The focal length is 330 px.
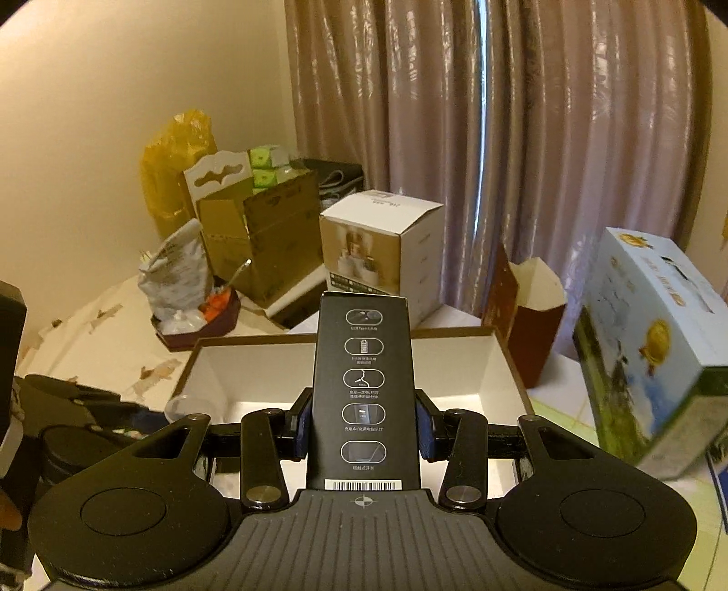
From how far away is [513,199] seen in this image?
1.110 m

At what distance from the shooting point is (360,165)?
4.584 ft

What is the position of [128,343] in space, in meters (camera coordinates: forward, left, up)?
(0.971, 0.809, -0.098)

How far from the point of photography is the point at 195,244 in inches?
38.58

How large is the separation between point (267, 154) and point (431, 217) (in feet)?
3.176

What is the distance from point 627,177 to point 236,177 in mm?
1485

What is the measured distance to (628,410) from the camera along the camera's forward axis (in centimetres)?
27.3

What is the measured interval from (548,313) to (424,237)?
0.195 meters

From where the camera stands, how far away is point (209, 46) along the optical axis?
3.598 ft

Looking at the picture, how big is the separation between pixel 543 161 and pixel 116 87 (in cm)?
168.4

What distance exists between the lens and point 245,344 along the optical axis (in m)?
0.360

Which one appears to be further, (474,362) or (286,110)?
(286,110)

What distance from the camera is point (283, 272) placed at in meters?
1.195

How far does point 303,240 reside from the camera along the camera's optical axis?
4.096 ft

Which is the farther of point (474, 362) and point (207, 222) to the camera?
point (207, 222)

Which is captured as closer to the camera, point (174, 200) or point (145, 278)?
point (145, 278)

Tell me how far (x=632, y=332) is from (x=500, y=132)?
0.972 m

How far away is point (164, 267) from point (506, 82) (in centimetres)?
128.3

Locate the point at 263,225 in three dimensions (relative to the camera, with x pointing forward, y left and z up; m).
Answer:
(1.042, 0.322, 0.289)

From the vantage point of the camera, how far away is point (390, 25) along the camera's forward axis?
0.972 metres

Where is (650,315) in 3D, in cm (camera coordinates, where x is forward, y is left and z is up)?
(25.1, -28.8, -0.1)

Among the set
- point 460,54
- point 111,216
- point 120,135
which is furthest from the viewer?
point 111,216

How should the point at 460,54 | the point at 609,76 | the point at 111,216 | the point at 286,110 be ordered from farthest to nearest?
the point at 286,110 > the point at 111,216 > the point at 460,54 > the point at 609,76
